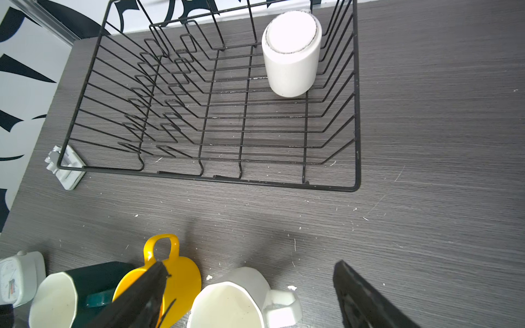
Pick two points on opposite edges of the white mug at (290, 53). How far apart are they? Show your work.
Real size ≈ 7.9 cm
Opposite edges: (262, 49), (318, 57)
Size in pixels = sqrt((318 - 262)^2 + (57 - 49)^2) = 57 px
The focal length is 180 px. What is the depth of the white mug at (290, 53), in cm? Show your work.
Distance from the camera = focal length * real size / size in pixels = 180 * 7.9 / 57 = 24.9 cm
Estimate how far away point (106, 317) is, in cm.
6.0
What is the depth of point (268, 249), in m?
0.29
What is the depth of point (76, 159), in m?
0.44
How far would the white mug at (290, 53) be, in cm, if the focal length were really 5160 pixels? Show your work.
Distance from the camera = focal length * real size / size in pixels = 5160 * 7.9 / 57 = 715.2 cm
